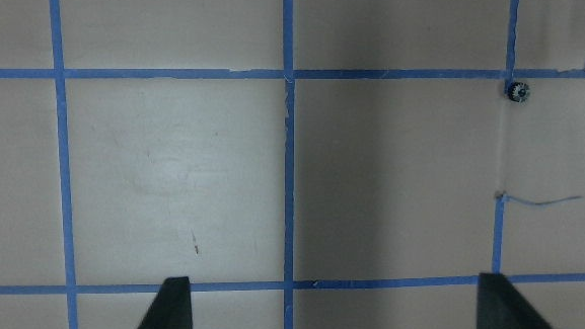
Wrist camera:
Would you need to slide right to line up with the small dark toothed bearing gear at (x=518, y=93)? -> yes
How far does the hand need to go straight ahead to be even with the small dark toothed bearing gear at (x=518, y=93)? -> The gripper's remaining advance to be level with the small dark toothed bearing gear at (x=518, y=93) is 365 millimetres.
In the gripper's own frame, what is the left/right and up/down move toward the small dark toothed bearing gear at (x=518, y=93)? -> The alignment correction needed for the small dark toothed bearing gear at (x=518, y=93) in the tool frame is 231 millimetres right and 42 millimetres up.
